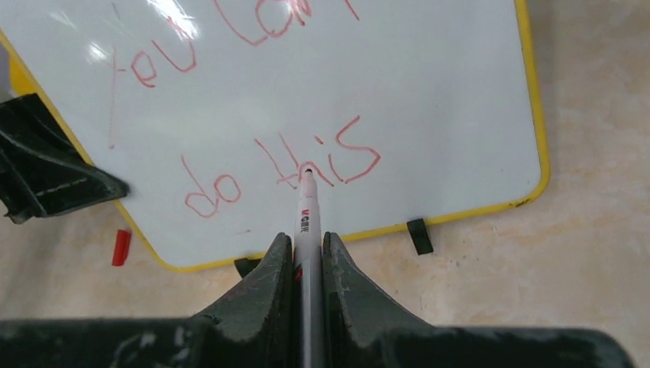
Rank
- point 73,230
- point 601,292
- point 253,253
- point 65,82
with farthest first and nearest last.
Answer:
point 73,230 → point 253,253 → point 65,82 → point 601,292

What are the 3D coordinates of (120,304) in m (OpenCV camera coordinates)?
(-0.224, 0.131, 0.436)

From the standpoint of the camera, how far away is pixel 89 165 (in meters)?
0.341

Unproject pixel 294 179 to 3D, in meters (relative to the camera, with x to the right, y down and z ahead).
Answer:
(-0.024, -0.003, 0.318)

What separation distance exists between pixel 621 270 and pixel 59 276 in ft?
1.882

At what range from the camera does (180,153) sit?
0.322 metres

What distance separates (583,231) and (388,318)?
0.949ft

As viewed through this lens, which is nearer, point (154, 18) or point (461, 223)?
point (154, 18)

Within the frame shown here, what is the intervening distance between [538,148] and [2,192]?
0.425 metres

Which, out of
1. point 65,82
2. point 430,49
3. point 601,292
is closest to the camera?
point 430,49

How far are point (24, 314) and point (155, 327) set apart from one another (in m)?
0.591

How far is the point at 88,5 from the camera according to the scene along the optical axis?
0.271 metres

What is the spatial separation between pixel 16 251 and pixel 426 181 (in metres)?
0.552

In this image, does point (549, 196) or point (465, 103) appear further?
point (549, 196)

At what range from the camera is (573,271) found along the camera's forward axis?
0.963 feet

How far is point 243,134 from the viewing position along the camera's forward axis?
0.304 meters

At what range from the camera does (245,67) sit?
0.909ft

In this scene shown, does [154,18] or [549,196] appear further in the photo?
[549,196]

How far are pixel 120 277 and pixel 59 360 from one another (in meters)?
0.477

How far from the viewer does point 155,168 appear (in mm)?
333

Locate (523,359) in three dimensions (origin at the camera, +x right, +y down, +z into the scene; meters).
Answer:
(0.016, 0.014, 0.032)

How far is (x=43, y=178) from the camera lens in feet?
1.131

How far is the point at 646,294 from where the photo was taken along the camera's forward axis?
273mm
